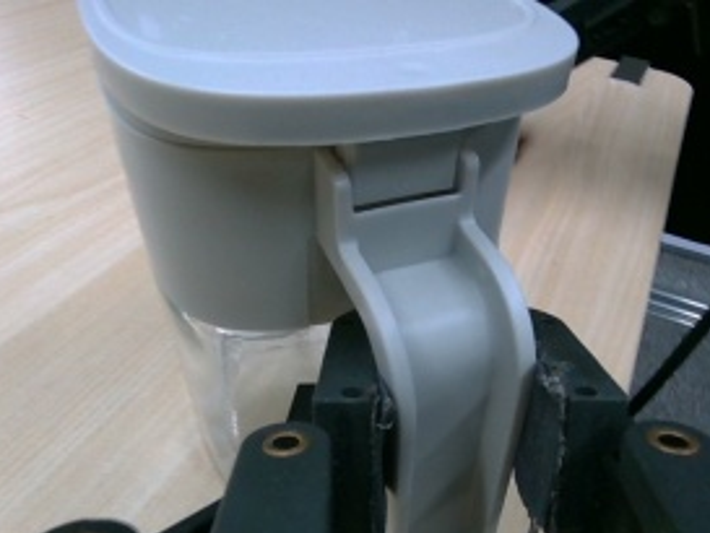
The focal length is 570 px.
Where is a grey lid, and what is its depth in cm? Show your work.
Pixel: (245, 71)
Endpoints: (100, 72), (568, 72)
Apparent span = 568 − 100 = 468 px
Actual span ≈ 5.6 cm
Distance = focal length × actual span ÷ apparent span = 570 × 5.6 ÷ 468 = 6.8 cm
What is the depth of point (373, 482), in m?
0.077
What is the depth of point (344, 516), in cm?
7.7
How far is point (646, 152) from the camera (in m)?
0.313
